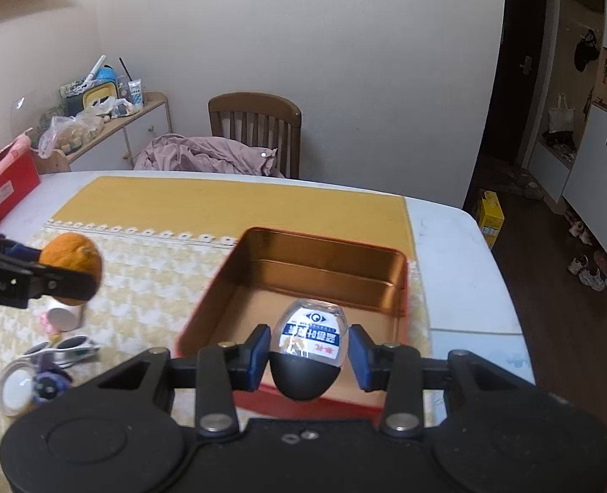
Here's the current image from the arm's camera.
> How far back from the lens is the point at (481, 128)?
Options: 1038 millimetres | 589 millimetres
1038 millimetres
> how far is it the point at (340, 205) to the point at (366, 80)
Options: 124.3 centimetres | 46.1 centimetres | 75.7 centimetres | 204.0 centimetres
75.7 centimetres
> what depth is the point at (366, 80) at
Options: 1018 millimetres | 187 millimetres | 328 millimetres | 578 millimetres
1018 millimetres
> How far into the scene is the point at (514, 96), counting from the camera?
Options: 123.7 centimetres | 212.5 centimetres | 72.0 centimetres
212.5 centimetres
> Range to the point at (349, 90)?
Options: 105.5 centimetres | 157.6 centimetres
105.5 centimetres
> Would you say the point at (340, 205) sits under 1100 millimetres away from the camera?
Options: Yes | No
Yes
